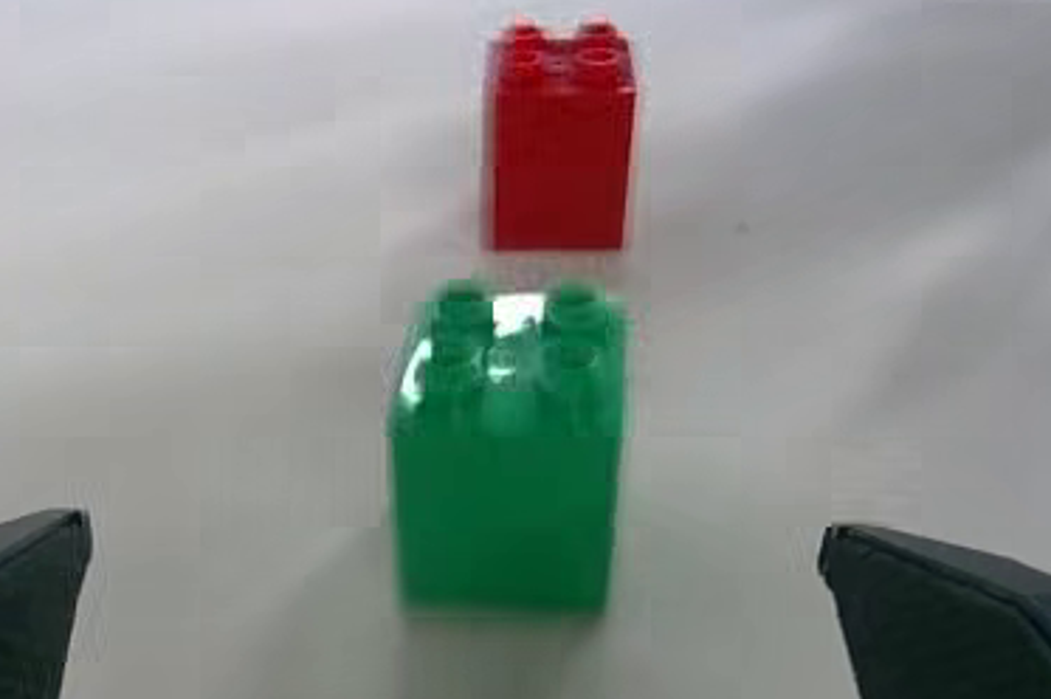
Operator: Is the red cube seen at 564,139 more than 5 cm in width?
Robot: no
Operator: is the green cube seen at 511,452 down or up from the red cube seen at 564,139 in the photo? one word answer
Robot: down
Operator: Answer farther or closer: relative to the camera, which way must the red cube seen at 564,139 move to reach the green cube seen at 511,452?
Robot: closer
